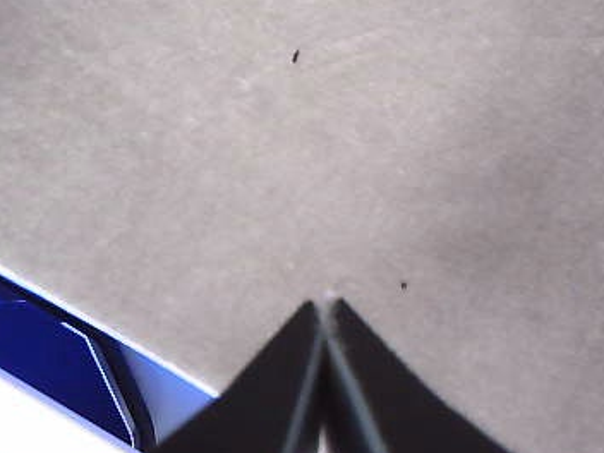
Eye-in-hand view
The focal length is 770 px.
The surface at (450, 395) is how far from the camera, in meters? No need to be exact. 0.31 m
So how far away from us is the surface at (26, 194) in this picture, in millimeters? 290 mm
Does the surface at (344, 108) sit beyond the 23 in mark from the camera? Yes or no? no
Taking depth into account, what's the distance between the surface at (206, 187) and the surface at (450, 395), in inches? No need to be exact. 5 in
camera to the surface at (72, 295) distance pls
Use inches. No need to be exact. 11 in
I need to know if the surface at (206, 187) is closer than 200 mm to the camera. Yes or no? no
